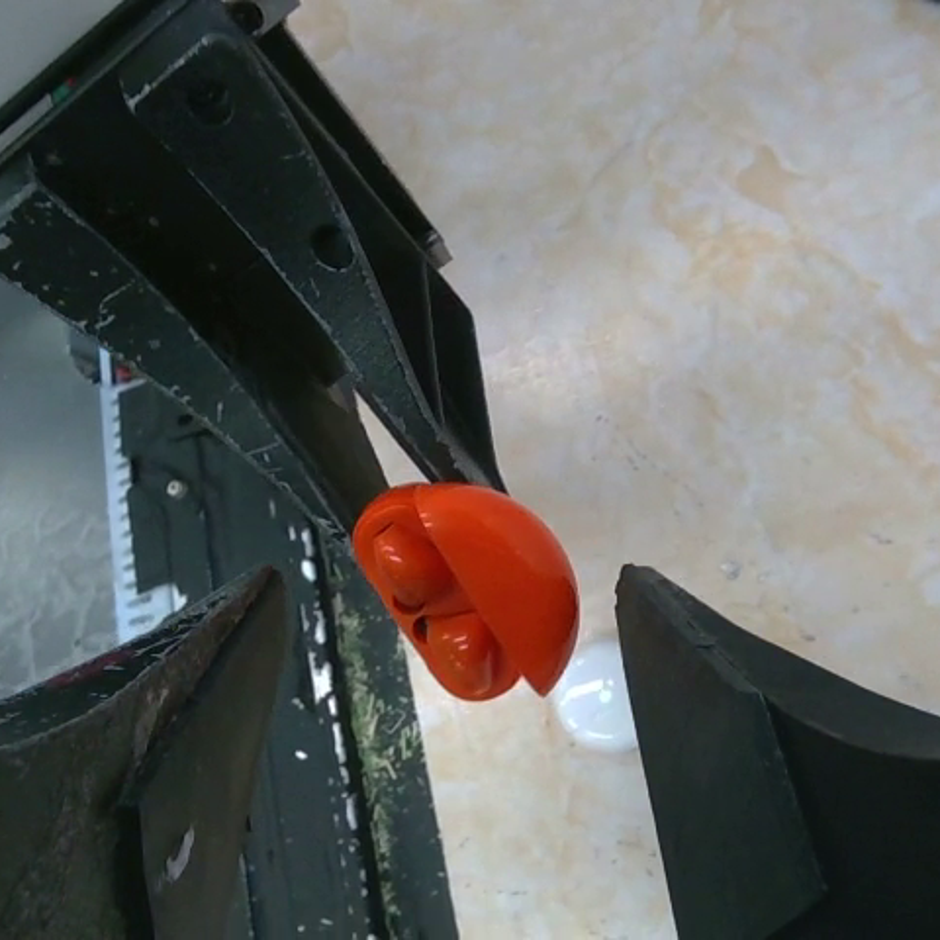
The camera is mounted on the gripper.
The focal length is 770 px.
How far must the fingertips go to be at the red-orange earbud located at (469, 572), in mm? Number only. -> 10
